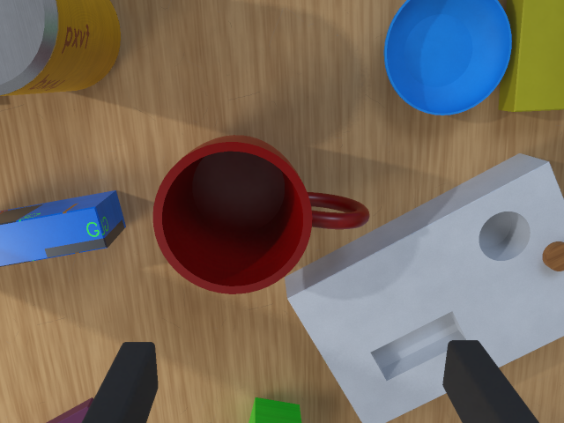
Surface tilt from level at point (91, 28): 90°
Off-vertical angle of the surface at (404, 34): 65°
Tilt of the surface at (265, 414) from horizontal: 90°
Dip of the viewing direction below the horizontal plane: 74°
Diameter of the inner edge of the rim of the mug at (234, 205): 77 mm
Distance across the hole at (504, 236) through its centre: 35 mm
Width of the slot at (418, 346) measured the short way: 27 mm
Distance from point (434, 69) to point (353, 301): 167 mm
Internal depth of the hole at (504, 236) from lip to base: 25 mm
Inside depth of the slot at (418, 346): 15 mm
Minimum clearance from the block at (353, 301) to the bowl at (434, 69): 52 mm
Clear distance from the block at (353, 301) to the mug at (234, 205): 29 mm
